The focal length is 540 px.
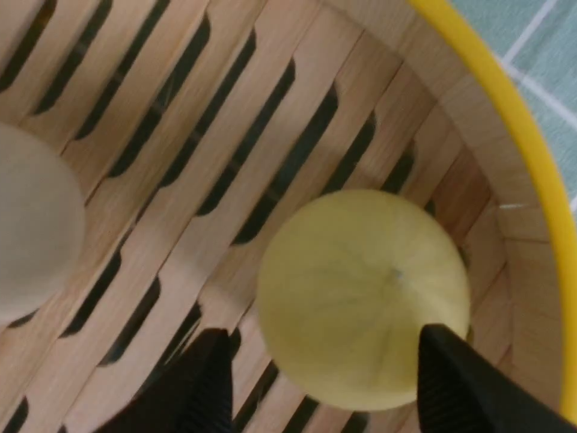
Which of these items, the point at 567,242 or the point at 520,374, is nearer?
the point at 567,242

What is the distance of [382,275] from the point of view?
0.123 m

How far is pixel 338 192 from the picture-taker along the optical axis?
145 mm

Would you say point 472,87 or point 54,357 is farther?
point 54,357

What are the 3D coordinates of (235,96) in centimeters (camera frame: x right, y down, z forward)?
(-1.5, -3.5, 15.9)

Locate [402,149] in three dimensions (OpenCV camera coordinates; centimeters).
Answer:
(3.3, -1.9, 15.6)

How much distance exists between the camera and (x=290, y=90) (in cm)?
15.7

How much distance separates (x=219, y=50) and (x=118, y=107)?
0.034 m

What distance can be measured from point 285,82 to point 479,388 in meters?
0.104

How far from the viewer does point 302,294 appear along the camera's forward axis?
124 mm

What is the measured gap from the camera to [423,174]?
0.513ft

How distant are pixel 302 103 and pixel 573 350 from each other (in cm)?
9.4

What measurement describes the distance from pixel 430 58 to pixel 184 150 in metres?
0.073

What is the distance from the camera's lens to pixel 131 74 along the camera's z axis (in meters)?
0.160

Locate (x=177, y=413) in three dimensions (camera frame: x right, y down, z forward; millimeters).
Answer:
(-17, 29, 81)

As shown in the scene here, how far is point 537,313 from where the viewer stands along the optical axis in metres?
0.135

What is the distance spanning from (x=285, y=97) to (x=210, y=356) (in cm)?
8.4

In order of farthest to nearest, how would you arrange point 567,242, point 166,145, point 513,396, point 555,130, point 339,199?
point 555,130 → point 166,145 → point 339,199 → point 567,242 → point 513,396

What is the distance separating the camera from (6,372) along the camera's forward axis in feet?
0.530

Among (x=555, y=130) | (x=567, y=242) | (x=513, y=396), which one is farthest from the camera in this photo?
(x=555, y=130)

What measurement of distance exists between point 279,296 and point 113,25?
0.093m

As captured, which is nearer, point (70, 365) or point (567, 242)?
point (567, 242)

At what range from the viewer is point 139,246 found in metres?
0.161
